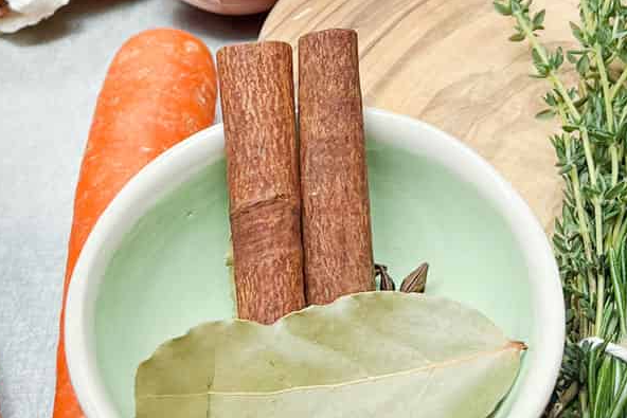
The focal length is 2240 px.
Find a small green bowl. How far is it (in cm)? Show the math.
Pixel: (194, 285)
Edges: (65, 338), (560, 300)
Apparent span = √((560 − 65)² + (338 − 300)²) = 496 px
True span ≈ 10.5 cm
Depth = focal length × true span ÷ apparent span = 2240 × 10.5 ÷ 496 = 47.4 cm
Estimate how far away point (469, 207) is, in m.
0.486
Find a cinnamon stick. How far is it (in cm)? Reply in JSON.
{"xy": [263, 192], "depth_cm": 48.2}
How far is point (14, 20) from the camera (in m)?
0.589
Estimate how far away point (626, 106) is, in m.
0.516
